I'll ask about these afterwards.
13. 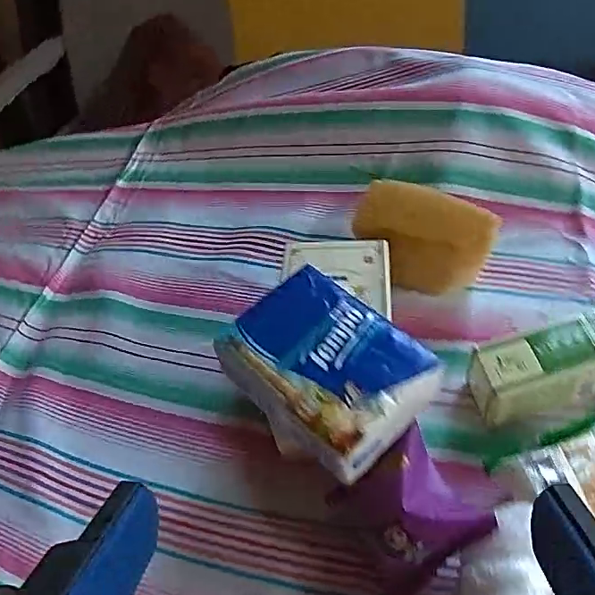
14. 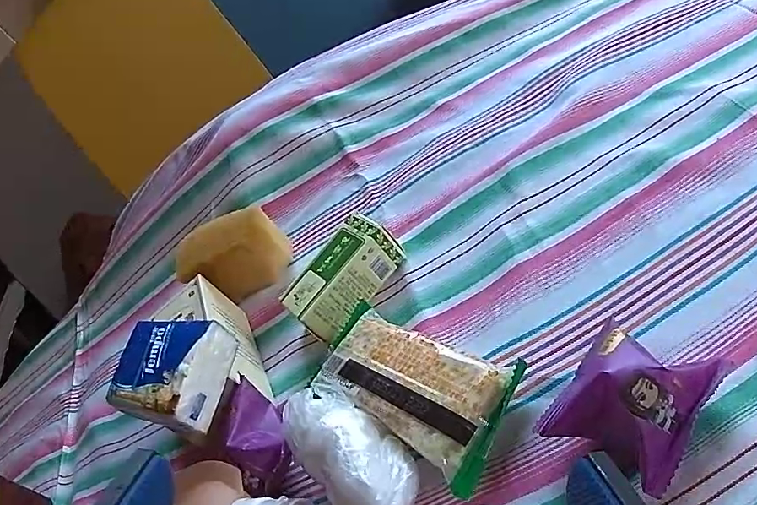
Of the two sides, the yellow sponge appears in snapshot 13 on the right.
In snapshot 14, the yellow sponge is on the left.
